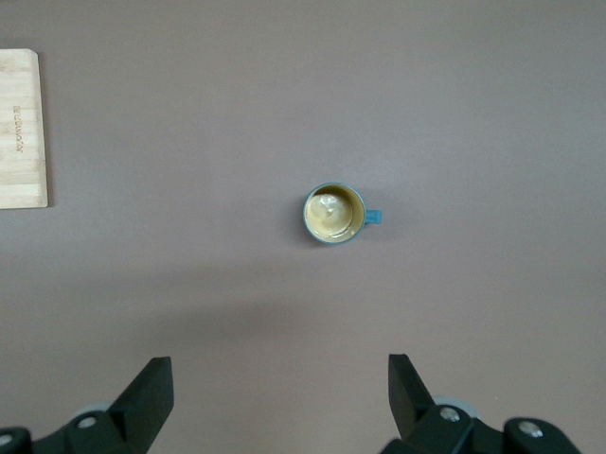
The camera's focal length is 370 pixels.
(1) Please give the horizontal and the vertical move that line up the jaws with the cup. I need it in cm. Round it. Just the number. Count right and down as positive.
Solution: 6, -4
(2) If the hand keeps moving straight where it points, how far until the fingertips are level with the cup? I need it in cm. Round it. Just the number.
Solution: 41
